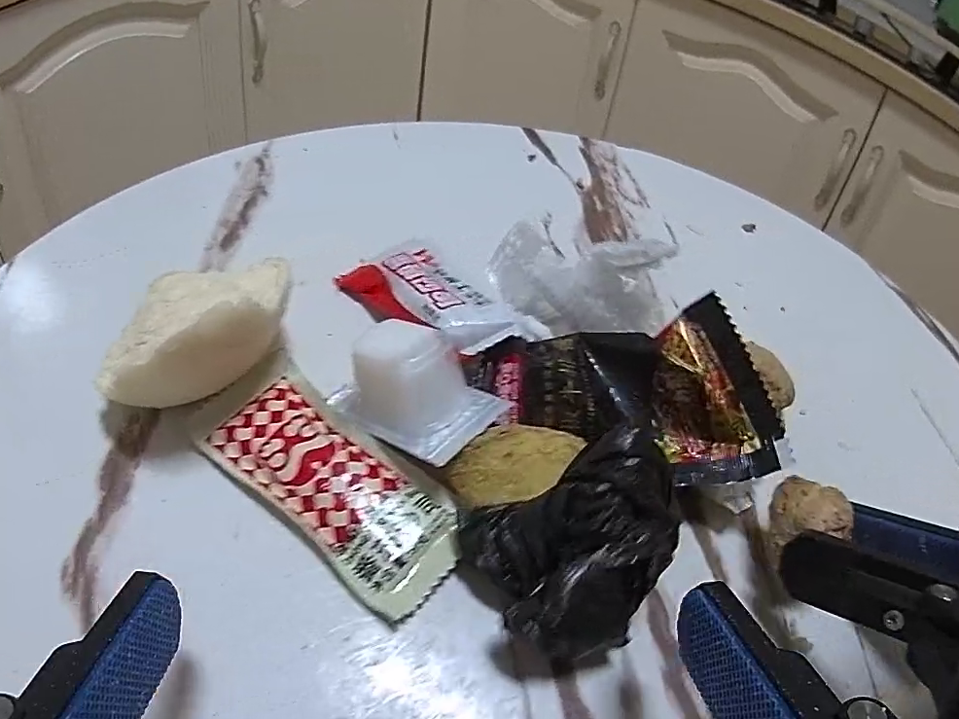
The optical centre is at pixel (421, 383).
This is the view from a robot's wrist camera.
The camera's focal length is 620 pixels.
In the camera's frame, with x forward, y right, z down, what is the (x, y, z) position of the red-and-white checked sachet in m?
(0.167, -0.027, 0.014)
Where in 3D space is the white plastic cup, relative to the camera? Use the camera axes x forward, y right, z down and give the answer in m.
(0.160, -0.007, -0.012)
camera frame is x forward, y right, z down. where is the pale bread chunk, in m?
(0.163, -0.065, -0.025)
